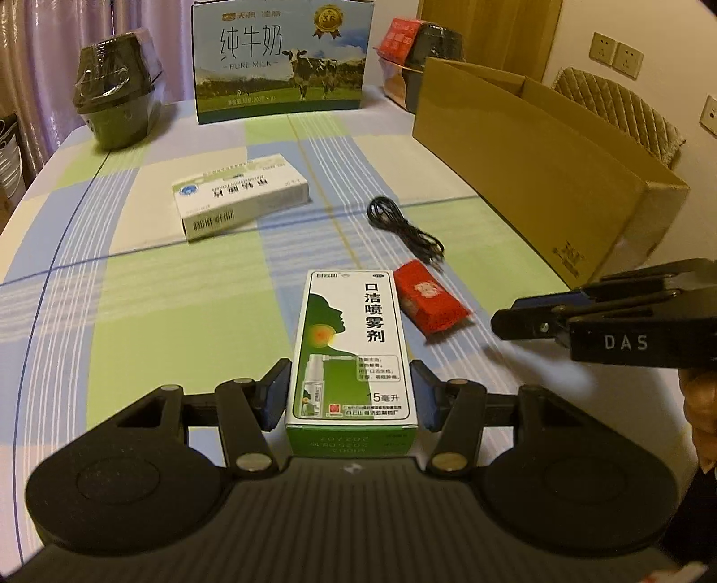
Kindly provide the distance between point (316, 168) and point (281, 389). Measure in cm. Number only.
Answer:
29.8
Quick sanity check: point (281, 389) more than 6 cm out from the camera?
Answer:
yep
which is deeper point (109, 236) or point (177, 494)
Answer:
point (109, 236)
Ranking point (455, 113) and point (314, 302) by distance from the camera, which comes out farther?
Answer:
point (455, 113)
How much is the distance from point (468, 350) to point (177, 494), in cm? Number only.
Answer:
20.6
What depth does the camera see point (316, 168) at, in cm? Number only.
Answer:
36.7
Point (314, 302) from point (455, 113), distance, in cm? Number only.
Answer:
32.5
